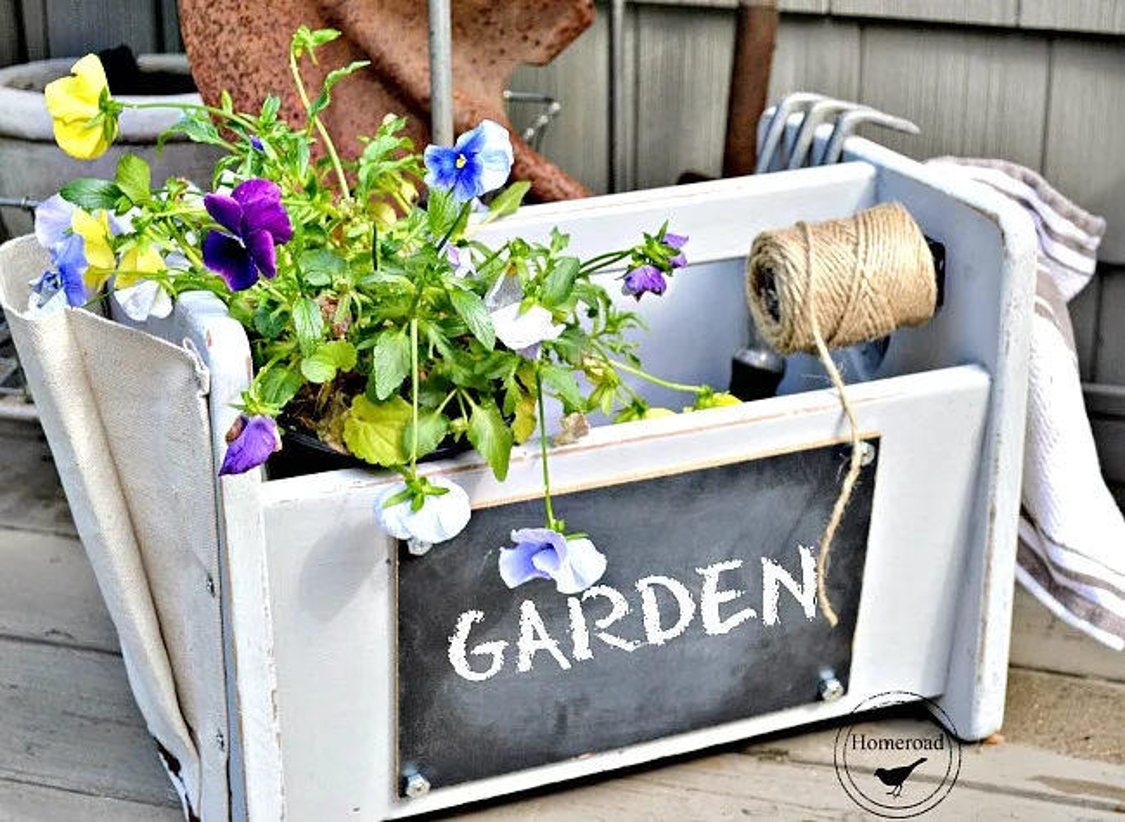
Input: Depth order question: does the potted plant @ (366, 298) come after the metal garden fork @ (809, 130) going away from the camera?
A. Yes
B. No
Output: B.
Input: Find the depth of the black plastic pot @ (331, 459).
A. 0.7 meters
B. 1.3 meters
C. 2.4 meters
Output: B.
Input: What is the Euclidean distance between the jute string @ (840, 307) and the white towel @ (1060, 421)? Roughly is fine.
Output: 0.2 meters.
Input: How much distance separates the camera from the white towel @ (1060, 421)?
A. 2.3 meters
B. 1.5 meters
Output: B.
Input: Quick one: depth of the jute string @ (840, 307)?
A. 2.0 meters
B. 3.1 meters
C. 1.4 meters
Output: C.
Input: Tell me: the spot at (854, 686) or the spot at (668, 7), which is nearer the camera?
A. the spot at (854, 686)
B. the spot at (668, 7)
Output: A.
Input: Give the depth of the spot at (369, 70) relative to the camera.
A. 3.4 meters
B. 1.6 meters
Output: B.
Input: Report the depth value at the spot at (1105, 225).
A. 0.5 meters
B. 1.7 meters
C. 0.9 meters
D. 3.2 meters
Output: B.
